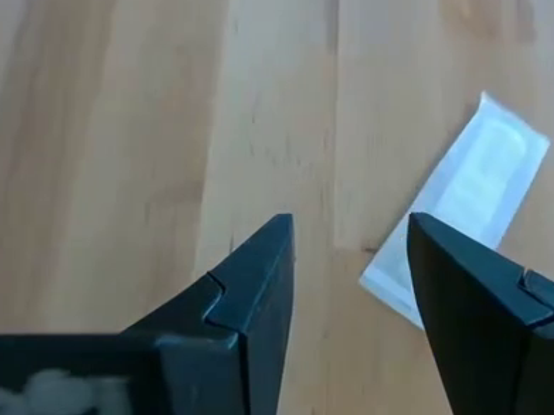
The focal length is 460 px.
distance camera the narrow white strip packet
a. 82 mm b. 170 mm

b

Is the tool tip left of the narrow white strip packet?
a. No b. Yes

b

